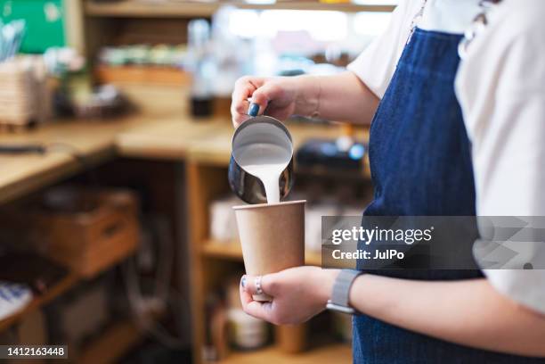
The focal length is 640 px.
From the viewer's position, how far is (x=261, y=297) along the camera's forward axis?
0.84m

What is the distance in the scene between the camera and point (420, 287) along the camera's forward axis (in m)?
0.72

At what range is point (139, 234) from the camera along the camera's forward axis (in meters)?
2.45

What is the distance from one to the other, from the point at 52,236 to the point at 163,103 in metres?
0.67

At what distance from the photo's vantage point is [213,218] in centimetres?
195

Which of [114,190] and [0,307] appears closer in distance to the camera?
[0,307]

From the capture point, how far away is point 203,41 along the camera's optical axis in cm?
217

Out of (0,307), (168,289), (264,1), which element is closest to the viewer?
(0,307)

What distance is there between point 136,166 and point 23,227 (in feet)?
2.01

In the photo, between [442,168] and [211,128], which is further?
[211,128]

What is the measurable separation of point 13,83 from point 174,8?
0.59m

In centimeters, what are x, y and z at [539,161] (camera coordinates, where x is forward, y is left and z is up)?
(61, -26, 2)

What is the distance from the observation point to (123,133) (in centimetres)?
201

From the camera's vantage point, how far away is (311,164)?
1.76m

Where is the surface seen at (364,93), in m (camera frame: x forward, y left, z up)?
(1.03, -0.15, 0.14)

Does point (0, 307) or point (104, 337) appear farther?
point (104, 337)

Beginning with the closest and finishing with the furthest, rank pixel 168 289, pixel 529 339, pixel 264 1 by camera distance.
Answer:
pixel 529 339, pixel 264 1, pixel 168 289

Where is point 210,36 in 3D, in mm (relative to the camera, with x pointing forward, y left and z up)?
(2246, 218, 513)

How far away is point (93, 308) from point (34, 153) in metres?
0.75

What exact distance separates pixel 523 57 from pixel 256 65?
1.57 meters

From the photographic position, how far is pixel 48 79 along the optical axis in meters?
2.30

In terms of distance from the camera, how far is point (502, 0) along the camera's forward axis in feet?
2.19

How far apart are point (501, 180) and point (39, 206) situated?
72.6 inches
